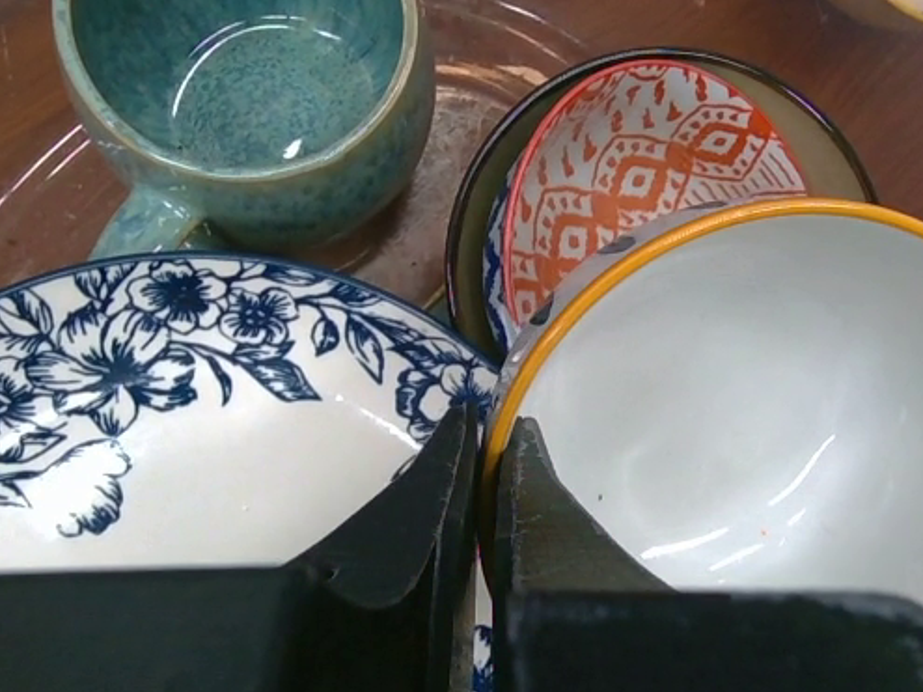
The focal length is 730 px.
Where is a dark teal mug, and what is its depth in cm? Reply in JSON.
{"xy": [243, 34], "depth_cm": 25.8}
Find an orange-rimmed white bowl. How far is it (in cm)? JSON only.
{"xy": [789, 394], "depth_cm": 17.3}
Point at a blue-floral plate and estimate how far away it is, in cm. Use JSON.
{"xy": [176, 409], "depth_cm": 19.0}
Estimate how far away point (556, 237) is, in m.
0.233
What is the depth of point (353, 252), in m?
0.274
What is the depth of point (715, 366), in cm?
17.2
